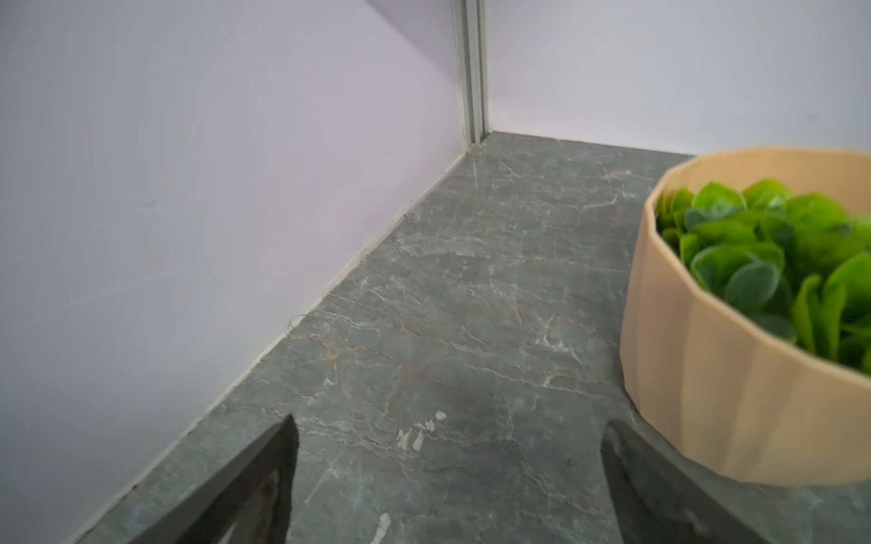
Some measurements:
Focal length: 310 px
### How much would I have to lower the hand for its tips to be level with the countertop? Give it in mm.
118 mm

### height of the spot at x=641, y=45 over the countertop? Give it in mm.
103 mm

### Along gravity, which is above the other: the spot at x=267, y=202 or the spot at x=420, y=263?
The spot at x=267, y=202

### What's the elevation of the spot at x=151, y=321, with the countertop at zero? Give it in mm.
69 mm

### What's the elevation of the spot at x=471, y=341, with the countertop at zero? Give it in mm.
0 mm

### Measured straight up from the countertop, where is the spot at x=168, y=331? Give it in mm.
56 mm

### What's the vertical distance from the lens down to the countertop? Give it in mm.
219 mm

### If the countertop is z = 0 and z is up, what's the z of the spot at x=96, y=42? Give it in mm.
215 mm

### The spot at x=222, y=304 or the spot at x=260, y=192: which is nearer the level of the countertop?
The spot at x=222, y=304

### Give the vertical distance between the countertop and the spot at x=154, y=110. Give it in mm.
179 mm

